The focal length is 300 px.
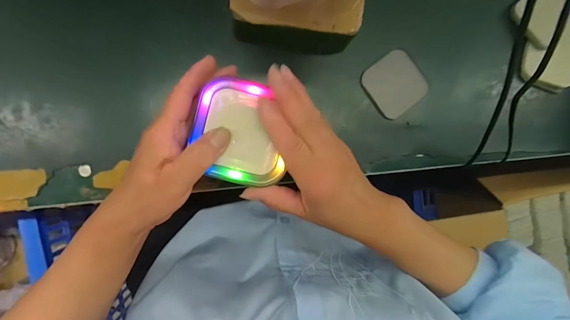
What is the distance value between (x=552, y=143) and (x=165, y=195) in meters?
0.479

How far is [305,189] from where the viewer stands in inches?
10.00

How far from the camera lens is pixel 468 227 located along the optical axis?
46.2 cm

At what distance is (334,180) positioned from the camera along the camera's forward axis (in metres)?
0.252

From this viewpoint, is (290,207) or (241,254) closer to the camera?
(290,207)

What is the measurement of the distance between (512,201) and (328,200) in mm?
515

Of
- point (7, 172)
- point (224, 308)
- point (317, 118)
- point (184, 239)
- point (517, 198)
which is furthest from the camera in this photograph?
point (517, 198)

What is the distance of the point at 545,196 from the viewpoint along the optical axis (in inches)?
23.08

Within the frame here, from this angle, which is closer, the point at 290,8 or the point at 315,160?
the point at 315,160

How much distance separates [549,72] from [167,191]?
0.473 metres

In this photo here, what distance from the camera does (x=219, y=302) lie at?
239 millimetres

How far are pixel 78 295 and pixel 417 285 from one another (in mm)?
308

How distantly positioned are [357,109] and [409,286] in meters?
0.193

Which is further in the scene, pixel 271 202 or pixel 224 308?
pixel 271 202

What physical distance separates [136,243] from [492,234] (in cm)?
43.9

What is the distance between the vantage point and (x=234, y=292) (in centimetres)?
25.6

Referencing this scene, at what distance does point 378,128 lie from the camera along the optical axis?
0.345 m

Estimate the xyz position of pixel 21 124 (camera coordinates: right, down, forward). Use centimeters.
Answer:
(-26.3, -3.5, 29.8)

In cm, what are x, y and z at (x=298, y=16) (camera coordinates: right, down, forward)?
(1.3, -13.8, 28.5)

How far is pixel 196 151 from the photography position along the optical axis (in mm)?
238

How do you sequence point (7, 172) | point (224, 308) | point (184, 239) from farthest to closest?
1. point (184, 239)
2. point (7, 172)
3. point (224, 308)

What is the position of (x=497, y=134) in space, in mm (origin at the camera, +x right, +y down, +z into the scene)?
(260, -31, 364)

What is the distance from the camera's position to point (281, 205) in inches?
10.50
